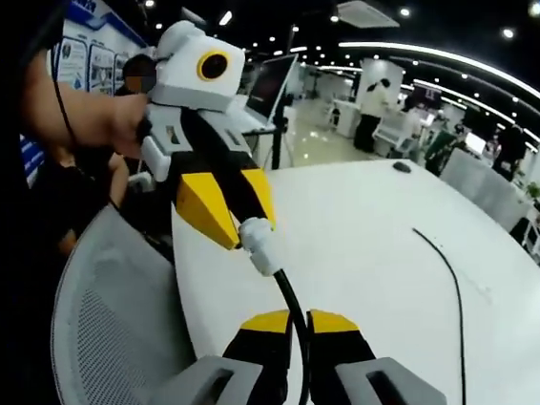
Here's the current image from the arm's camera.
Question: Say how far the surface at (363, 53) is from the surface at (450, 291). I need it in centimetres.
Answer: 629.0

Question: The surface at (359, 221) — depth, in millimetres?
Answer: 471

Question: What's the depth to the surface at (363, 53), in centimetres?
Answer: 411.4

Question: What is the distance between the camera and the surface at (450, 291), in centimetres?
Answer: 27.1

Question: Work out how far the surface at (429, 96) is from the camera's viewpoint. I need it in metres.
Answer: 2.280

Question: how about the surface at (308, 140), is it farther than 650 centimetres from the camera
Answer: No

